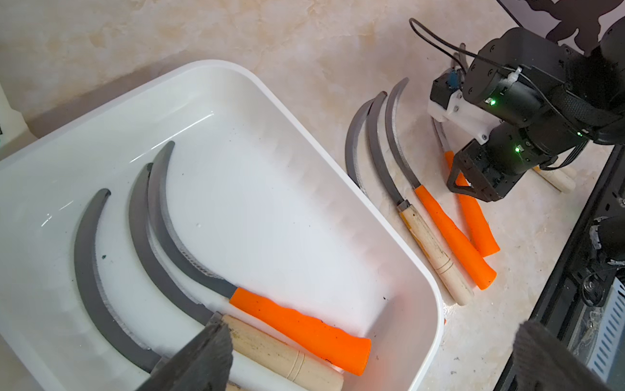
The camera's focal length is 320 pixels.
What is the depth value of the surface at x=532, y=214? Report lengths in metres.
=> 0.449 m.
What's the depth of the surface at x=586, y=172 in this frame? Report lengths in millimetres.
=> 496 mm.
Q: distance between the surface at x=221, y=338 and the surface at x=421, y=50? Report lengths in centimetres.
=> 50.9 cm.
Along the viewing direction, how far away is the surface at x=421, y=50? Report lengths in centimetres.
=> 49.1 cm.
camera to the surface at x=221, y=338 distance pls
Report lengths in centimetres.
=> 10.5 cm.
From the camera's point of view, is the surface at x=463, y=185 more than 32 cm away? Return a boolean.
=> True
